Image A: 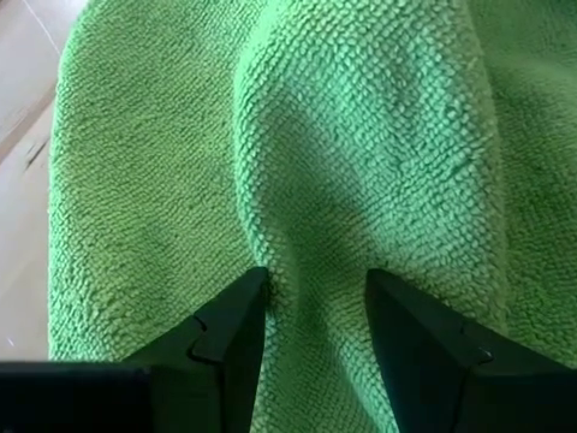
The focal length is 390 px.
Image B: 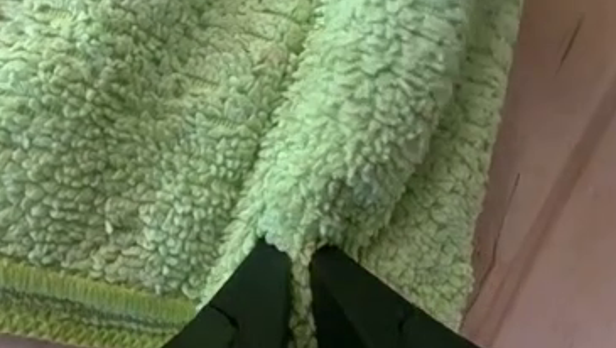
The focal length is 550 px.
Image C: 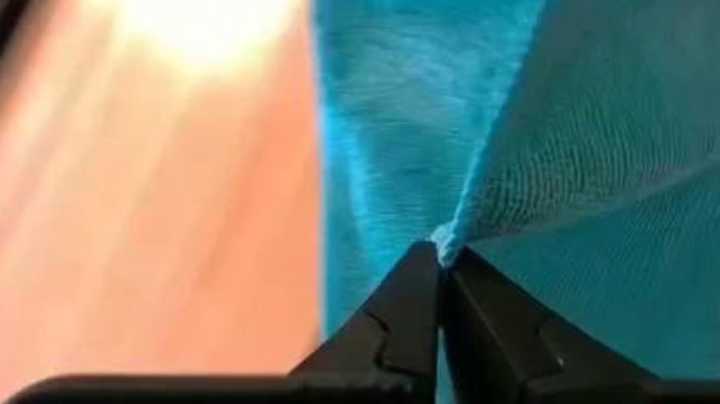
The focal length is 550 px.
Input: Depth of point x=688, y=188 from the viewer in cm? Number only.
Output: 14.1
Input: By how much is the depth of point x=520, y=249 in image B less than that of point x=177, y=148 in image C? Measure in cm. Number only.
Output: 14.9
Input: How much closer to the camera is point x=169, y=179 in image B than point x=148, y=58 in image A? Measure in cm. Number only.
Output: 4.1
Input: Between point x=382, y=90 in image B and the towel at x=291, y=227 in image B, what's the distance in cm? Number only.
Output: 2.9
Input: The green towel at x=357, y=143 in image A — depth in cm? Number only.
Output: 11.0
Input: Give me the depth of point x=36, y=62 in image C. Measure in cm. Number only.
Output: 35.2
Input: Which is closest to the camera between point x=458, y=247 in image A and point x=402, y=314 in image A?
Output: point x=402, y=314 in image A
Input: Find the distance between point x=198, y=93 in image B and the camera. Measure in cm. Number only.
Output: 10.5
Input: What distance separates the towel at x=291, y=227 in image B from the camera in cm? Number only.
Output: 9.5
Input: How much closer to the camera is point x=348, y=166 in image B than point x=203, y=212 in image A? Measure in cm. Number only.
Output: 3.7
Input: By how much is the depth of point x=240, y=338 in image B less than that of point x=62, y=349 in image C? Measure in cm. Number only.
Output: 22.2
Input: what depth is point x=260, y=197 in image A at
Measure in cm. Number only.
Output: 11.5
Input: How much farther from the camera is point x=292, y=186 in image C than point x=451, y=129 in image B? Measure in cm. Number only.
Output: 13.2
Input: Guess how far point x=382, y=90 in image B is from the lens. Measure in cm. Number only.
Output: 9.7
